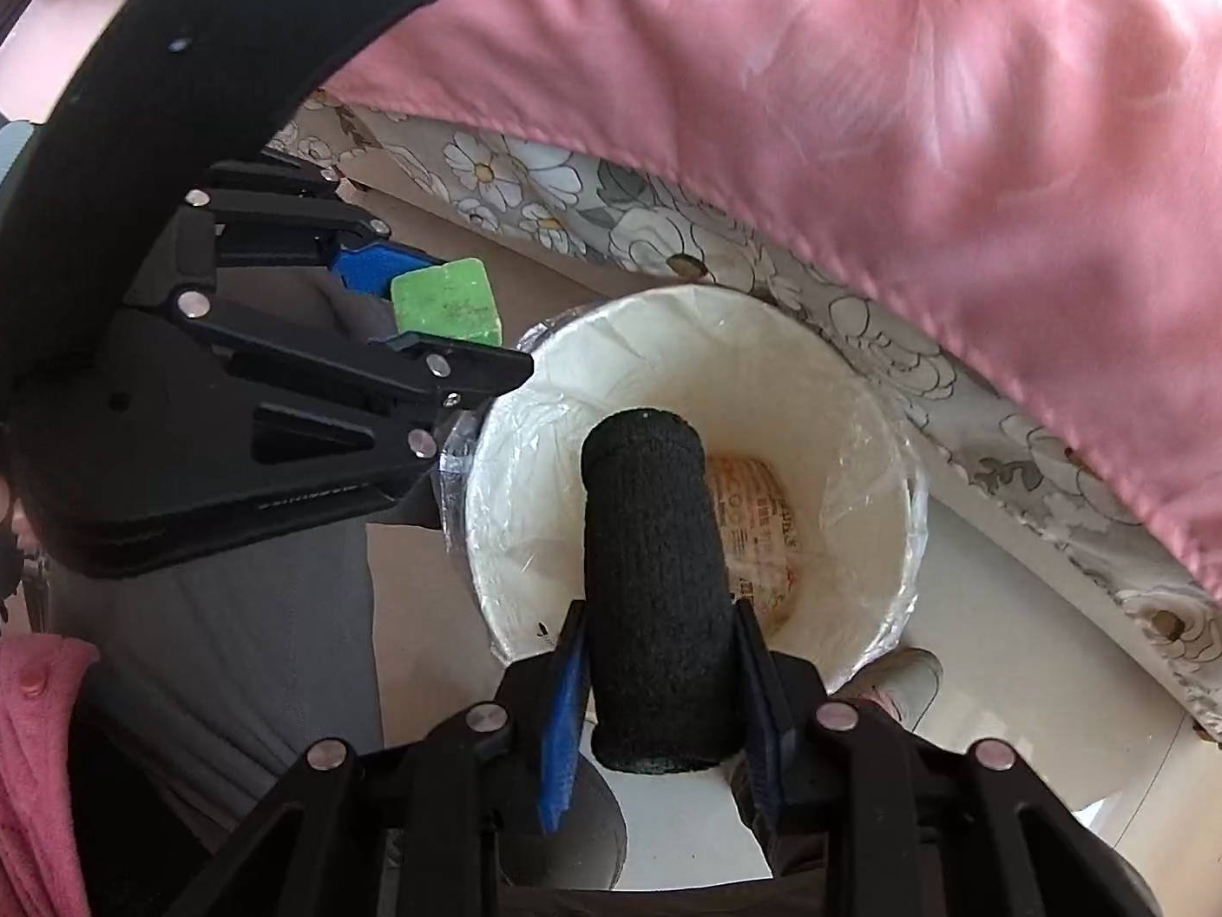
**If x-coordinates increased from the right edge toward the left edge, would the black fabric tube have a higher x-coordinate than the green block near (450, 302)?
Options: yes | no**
no

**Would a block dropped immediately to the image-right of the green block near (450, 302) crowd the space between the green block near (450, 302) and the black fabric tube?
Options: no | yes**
yes

